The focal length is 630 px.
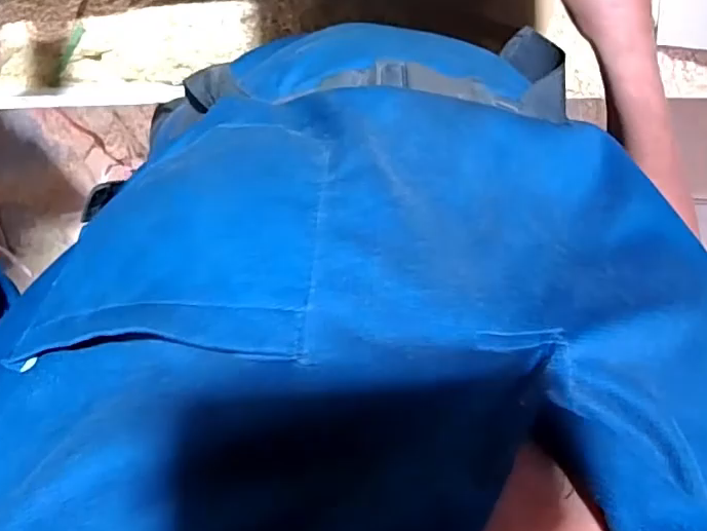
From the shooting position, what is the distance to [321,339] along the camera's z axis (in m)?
0.172

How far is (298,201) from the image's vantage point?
0.645ft

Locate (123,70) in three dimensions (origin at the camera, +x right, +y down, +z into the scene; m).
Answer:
(-0.261, -0.220, 0.659)

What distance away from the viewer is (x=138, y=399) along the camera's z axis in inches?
6.47

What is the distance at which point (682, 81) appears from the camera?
29.07 inches

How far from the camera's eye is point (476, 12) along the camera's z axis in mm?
610

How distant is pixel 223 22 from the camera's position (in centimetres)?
64.2

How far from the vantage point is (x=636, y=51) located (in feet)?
1.129

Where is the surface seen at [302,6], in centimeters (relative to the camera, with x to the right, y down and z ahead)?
(-4.8, -26.9, 62.0)

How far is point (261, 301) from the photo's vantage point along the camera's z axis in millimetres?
175

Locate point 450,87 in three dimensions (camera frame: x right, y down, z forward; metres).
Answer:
(0.048, -0.082, 0.291)

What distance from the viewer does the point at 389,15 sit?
2.051 feet
